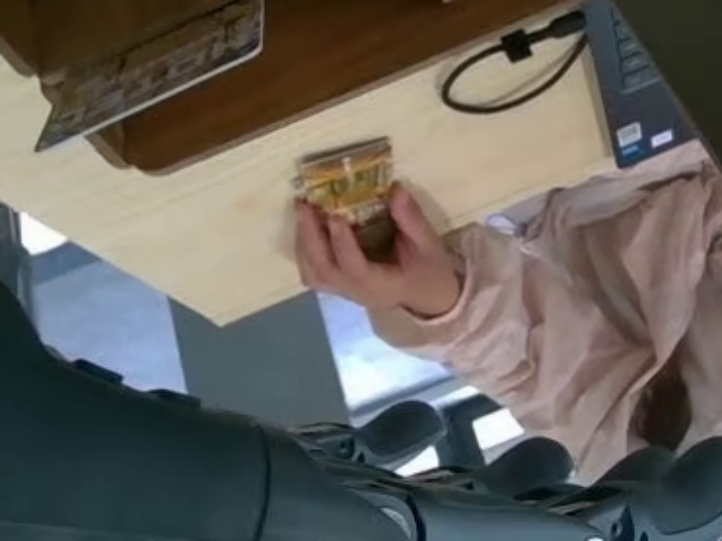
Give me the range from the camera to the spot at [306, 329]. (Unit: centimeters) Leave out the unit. 126.0
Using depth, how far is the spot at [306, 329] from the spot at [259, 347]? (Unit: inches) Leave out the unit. 2.7
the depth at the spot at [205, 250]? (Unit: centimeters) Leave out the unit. 57.7
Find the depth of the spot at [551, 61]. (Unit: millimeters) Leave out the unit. 477
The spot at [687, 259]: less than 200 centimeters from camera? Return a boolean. True
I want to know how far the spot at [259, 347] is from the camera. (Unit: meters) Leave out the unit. 1.249
